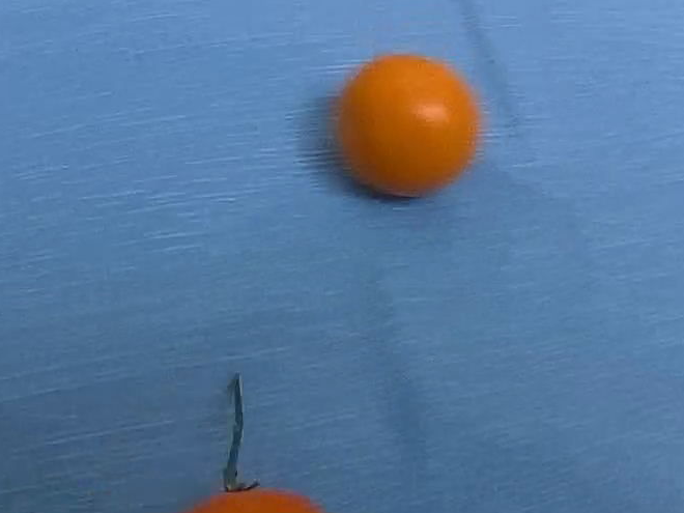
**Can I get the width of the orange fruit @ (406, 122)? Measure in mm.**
around 35mm

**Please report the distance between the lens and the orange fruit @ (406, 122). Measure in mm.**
around 176mm

